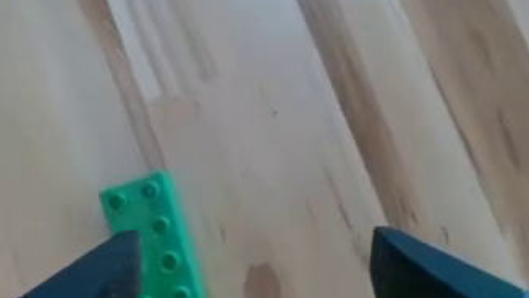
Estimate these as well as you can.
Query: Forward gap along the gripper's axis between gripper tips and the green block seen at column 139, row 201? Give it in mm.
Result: Estimated 122 mm.
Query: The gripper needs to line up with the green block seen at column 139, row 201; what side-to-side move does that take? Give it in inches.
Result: Approximately 1.7 in to the left.
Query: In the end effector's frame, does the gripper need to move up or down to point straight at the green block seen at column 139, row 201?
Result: You'd move down.
